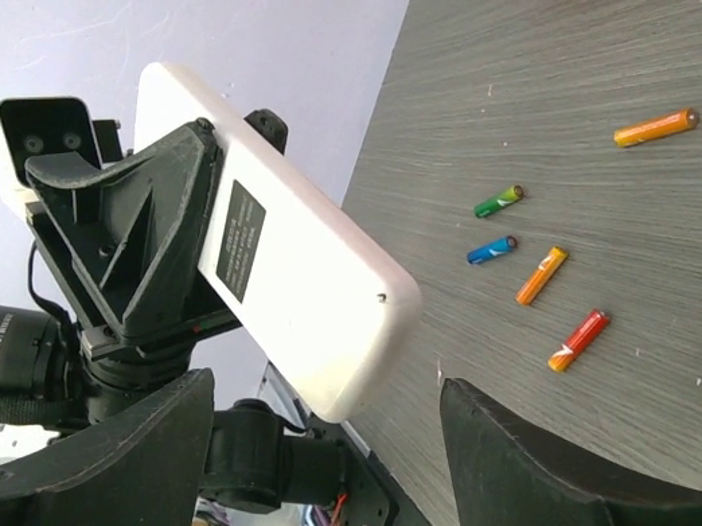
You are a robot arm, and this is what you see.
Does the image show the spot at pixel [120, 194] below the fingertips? No
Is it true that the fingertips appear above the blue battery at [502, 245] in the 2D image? No
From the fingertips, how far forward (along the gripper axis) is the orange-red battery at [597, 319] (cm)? 11cm
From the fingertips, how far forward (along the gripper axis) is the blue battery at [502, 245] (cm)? 20cm
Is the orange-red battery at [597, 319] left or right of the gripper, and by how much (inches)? Right by 6in
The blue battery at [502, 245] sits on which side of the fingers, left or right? Right
